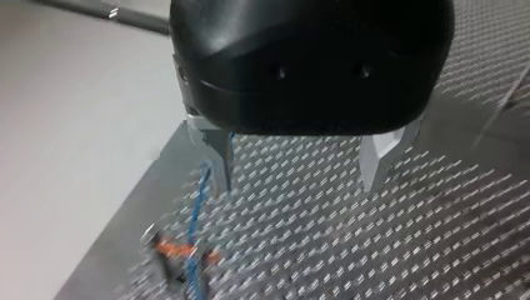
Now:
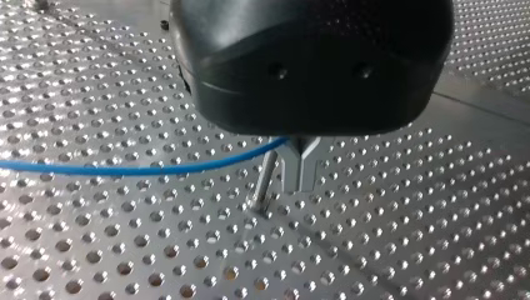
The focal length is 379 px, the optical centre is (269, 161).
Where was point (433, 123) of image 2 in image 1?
out of view
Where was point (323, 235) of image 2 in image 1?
out of view
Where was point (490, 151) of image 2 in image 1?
out of view
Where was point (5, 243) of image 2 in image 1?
out of view
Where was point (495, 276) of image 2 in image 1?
out of view
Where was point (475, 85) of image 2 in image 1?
out of view
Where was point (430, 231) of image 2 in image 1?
out of view
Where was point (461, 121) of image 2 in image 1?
out of view
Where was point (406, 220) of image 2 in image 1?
out of view
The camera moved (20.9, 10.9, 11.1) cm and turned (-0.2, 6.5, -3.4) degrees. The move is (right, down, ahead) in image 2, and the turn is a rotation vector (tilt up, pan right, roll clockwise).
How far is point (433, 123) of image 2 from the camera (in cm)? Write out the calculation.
Match in image 1: out of view, so can't triangulate
Depth ≈ 38.6 cm
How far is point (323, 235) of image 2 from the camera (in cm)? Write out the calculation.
Match in image 1: out of view, so can't triangulate
Depth ≈ 27.4 cm
